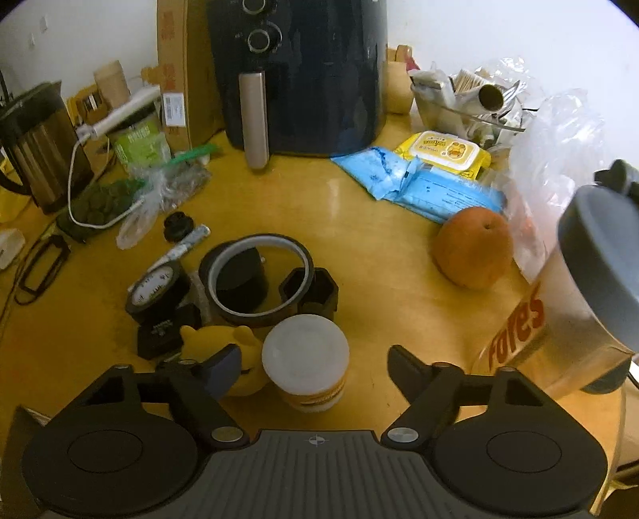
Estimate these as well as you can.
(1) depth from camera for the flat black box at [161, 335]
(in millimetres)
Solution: The camera is 235 millimetres from the flat black box at [161, 335].
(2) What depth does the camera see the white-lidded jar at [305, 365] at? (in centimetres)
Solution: About 17.6 centimetres.
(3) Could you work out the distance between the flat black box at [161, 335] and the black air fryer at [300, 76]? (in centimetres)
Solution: Around 34.2 centimetres.
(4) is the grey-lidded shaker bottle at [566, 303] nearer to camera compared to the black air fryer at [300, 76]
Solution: yes
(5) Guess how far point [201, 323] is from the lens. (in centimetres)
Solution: That's 24.5 centimetres.
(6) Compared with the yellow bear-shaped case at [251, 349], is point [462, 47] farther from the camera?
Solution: yes
